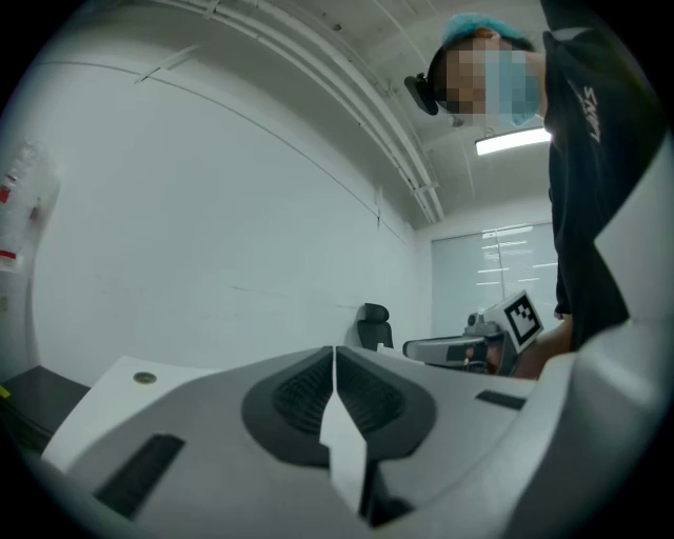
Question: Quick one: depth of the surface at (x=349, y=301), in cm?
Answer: Somewhere near 128.0 cm.

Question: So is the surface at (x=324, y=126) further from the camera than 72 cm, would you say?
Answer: yep

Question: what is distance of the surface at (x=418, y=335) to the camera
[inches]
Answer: The surface at (x=418, y=335) sits about 88.7 in away.

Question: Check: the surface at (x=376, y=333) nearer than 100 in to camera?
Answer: yep

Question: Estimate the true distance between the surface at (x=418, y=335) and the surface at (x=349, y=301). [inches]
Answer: 68.5 in or so.

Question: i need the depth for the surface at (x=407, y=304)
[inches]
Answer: Its depth is about 84.1 in.

